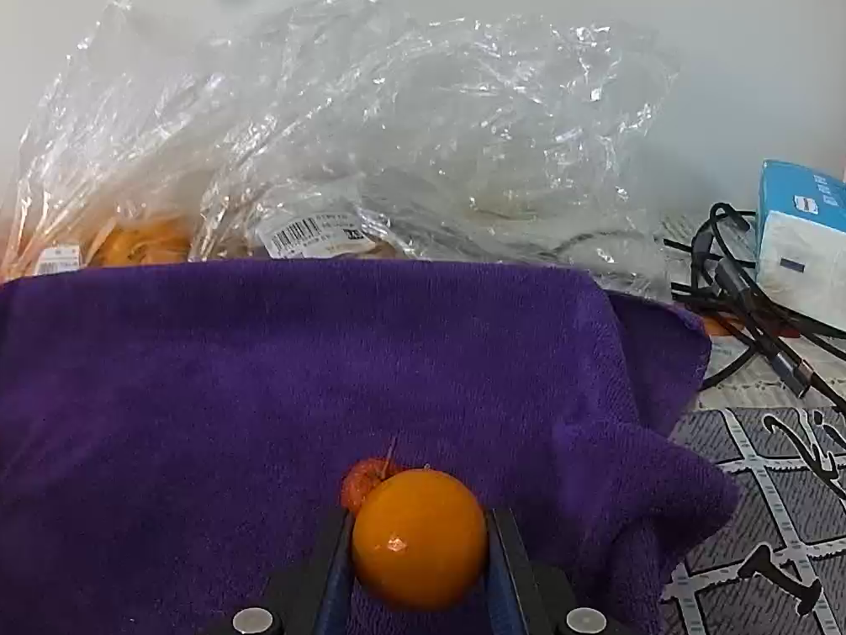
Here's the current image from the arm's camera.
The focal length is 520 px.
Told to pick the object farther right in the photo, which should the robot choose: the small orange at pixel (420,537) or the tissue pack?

The tissue pack.

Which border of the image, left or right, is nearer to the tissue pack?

Right.

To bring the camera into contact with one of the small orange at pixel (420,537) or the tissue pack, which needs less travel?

The small orange.

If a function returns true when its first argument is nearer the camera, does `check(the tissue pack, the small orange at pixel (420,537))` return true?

No.

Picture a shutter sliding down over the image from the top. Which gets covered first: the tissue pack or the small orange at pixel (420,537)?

The tissue pack.

